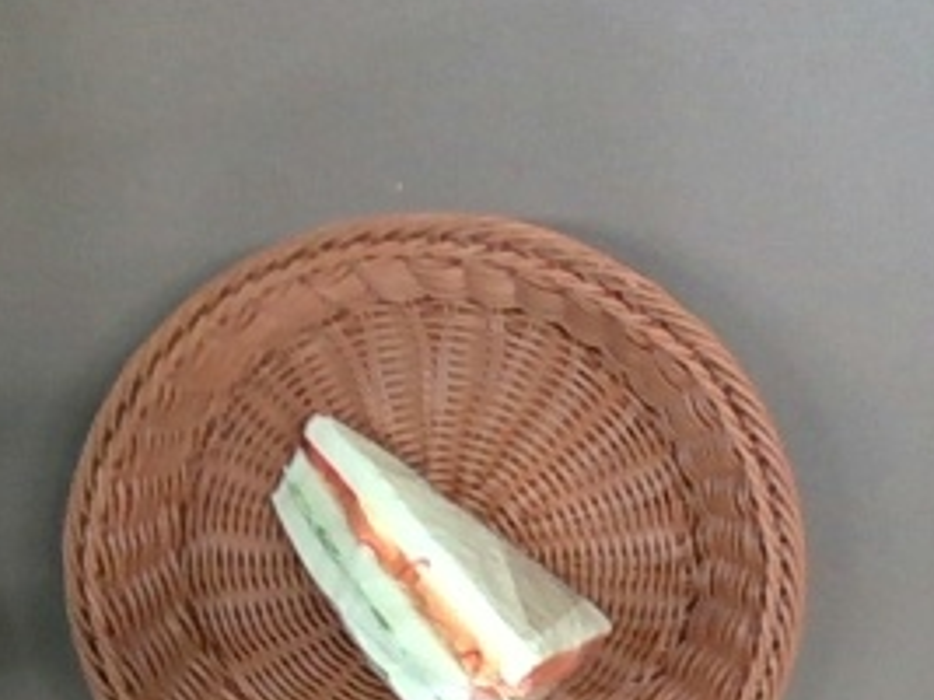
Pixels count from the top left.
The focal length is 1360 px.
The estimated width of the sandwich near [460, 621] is 6.8 centimeters.
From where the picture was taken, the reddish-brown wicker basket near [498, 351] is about 54.9 centimeters away.
